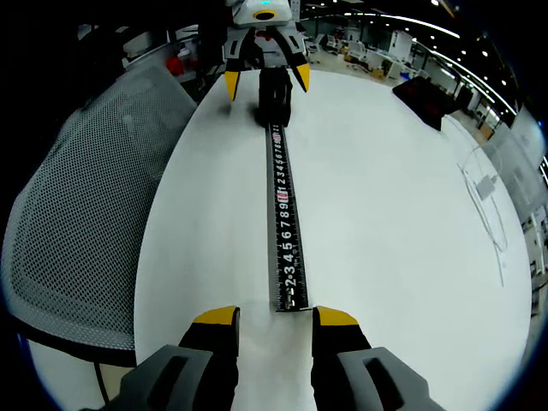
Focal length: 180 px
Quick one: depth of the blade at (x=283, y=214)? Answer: 163 millimeters
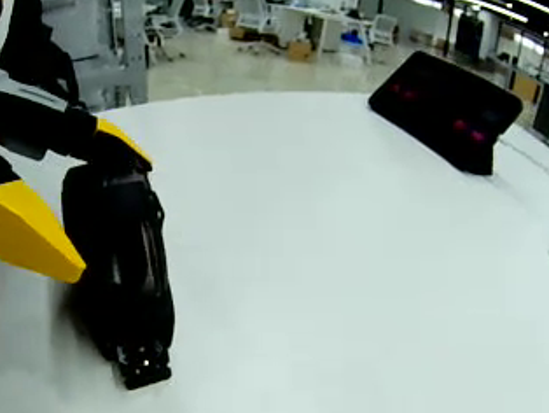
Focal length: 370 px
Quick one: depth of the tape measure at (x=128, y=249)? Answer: 168 millimeters
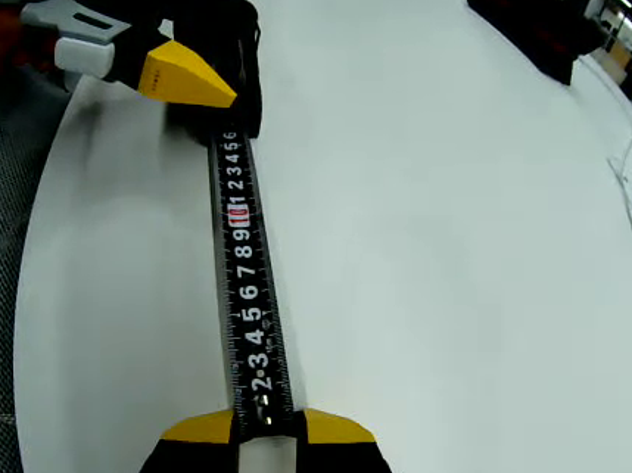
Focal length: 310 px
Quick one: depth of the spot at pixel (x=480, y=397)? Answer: 126 millimeters
